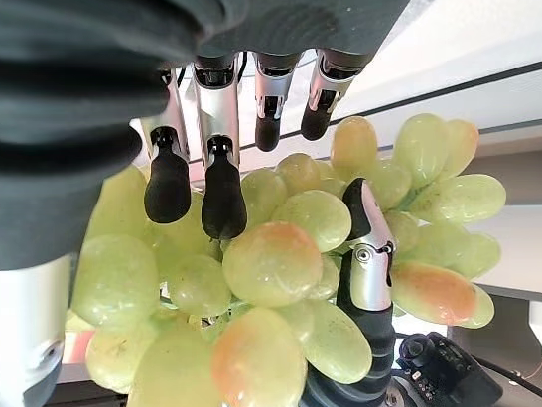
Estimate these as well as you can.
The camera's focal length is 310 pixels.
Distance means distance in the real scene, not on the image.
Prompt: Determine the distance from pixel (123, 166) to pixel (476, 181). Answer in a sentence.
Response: The segment joining pixel (123, 166) and pixel (476, 181) has a length of 17.7 cm.

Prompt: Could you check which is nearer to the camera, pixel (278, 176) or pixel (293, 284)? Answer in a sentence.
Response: For pixel (278, 176) versus pixel (293, 284), closer to the camera is pixel (293, 284).

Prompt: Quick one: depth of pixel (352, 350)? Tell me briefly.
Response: Pixel (352, 350) is at a depth of 11.9 cm.

